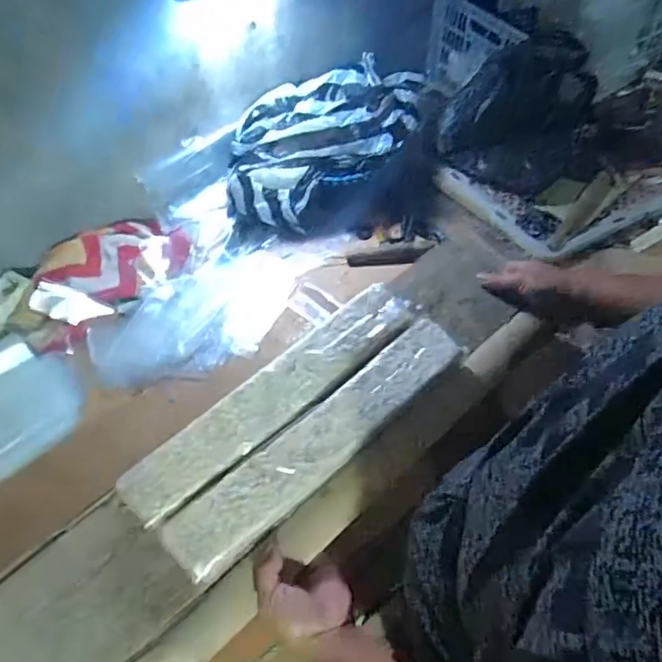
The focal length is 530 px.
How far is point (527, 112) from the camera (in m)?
0.805
